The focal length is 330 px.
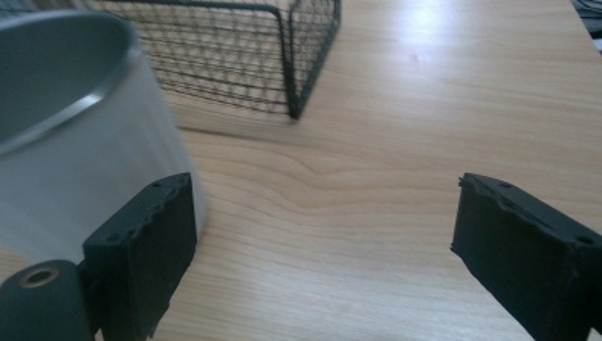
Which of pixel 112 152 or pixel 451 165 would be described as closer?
pixel 112 152

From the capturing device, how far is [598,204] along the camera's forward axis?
0.591ft

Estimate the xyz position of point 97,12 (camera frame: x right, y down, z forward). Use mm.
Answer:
(-82, -63, 131)

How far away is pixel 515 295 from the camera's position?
0.073 m

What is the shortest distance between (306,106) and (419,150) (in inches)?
3.36

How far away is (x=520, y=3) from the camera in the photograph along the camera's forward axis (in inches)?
12.64

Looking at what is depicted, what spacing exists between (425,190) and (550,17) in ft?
0.792

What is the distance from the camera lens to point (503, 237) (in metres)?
0.076

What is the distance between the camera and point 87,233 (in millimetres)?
113

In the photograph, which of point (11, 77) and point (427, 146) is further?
point (427, 146)

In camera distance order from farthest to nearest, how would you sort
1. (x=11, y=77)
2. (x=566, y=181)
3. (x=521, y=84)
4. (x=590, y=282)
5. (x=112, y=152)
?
(x=521, y=84), (x=566, y=181), (x=11, y=77), (x=112, y=152), (x=590, y=282)

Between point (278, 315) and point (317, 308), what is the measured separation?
0.018 m

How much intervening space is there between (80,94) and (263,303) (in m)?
0.132

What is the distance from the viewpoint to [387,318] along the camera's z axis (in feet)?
0.488

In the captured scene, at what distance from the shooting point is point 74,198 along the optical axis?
103 millimetres

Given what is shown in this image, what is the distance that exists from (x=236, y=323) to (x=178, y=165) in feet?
0.247

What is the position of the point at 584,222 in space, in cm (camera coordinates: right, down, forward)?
(14.7, 2.7, 17.4)

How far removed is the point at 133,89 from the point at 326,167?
12.4 cm

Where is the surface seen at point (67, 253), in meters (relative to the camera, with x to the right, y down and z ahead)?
(-0.078, 0.028, 0.109)

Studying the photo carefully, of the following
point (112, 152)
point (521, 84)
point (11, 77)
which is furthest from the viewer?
point (521, 84)

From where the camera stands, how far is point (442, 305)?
5.95 inches

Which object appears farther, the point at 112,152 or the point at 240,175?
the point at 240,175

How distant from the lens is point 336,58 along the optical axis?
281 millimetres
